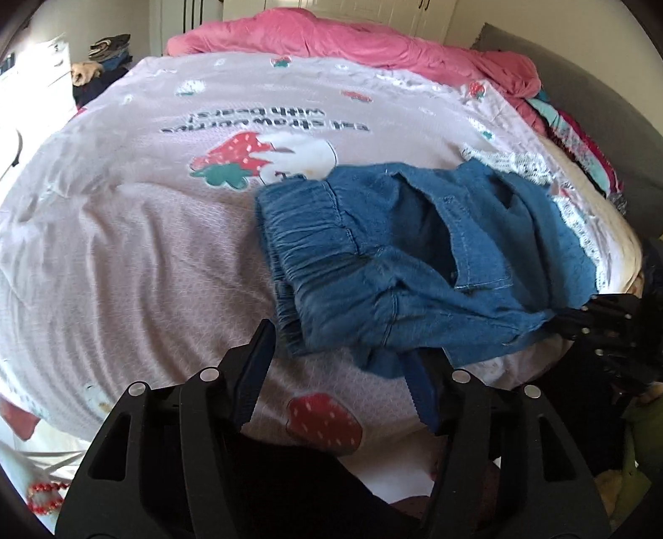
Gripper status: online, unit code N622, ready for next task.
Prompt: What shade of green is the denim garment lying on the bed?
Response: It's blue, not green.

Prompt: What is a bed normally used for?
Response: A bed is normally used for sleeping or resting on.

Prompt: What's the distance from my viewpoint to the pink strawberry bedspread @ 144,230? Reply in plain English.
Response: 15.3 cm or so.

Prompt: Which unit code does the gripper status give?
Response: N622

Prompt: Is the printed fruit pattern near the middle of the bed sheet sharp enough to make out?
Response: Yes, it's clear enough.

